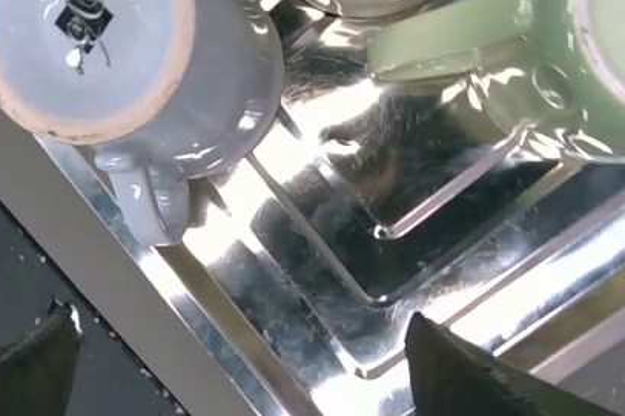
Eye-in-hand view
Relative to the jaws, the side-to-side position of the metal tray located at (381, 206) is 6 cm right.
The along-axis distance from the fingertips to the green mug works out to 5 cm.
Centering the tool tip on the green mug calls for a sideways translation of 9 cm right.
